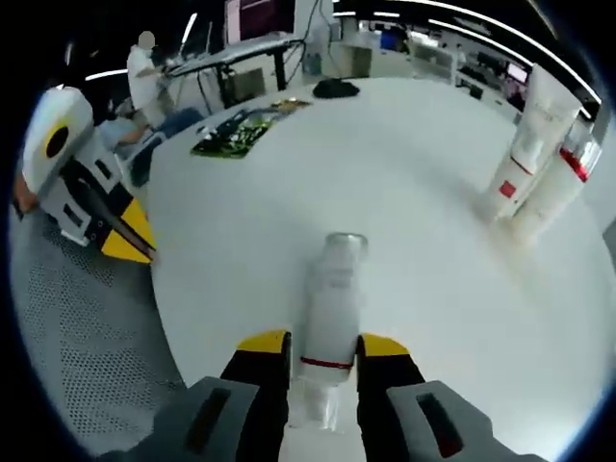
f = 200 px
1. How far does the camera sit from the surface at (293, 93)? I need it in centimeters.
The camera is 36.5 cm from the surface at (293, 93).
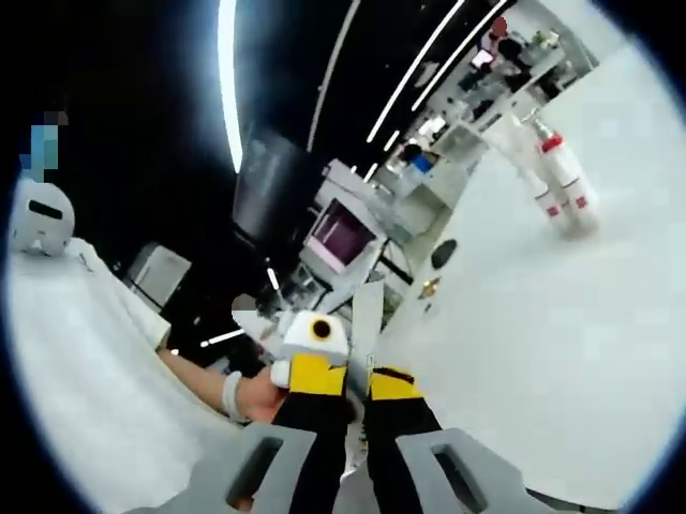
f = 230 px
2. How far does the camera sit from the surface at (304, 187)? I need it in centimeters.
The camera is 72.2 cm from the surface at (304, 187).
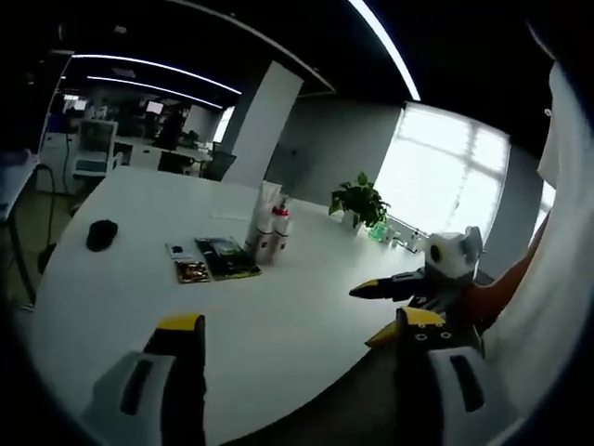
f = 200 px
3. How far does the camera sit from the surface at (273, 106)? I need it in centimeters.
The camera is 276.3 cm from the surface at (273, 106).
